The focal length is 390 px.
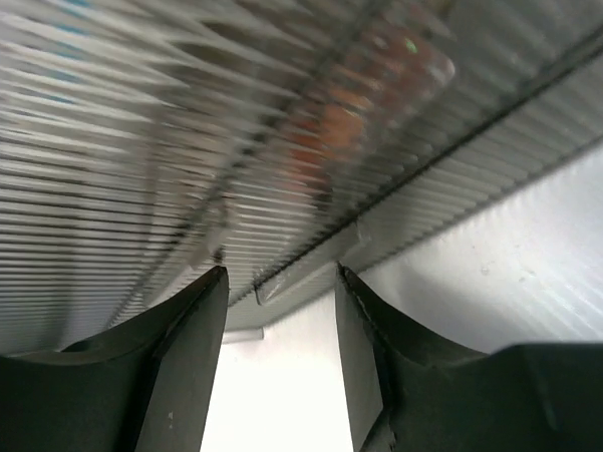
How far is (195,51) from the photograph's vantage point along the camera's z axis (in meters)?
0.064

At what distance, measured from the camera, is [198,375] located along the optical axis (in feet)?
0.344

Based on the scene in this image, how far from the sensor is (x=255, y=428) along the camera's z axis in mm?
271

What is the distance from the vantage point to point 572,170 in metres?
0.130

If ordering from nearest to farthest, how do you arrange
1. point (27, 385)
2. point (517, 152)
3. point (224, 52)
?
1. point (27, 385)
2. point (224, 52)
3. point (517, 152)

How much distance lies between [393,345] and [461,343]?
0.315 ft

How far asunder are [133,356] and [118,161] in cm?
4.2

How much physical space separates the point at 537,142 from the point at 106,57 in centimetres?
11.5

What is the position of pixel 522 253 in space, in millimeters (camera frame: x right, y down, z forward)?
(79, 10, 141)

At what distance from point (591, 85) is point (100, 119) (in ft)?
0.371

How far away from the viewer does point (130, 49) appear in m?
0.062

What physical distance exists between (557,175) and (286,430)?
0.206 meters

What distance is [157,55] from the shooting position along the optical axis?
6.3cm

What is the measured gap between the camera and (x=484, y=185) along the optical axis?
0.443ft

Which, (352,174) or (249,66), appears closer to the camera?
(249,66)

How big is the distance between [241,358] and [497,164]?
23.2 cm

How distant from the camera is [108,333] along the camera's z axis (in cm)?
8.2

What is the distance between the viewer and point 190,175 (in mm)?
94

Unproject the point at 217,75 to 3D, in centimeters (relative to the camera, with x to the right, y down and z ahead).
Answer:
(-1.5, -2.7, 7.0)

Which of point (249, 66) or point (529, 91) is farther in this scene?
point (529, 91)

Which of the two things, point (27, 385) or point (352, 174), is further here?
point (352, 174)

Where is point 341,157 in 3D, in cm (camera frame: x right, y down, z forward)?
(1.0, -1.8, 10.2)

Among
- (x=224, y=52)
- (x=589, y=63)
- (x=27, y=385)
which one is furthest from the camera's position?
(x=589, y=63)
